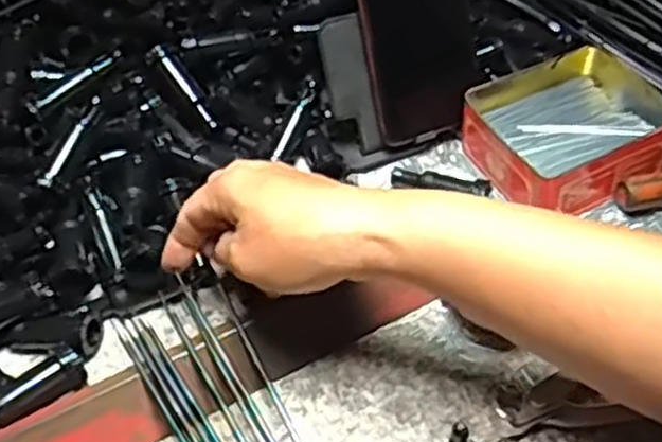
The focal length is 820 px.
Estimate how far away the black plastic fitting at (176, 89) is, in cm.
55.2
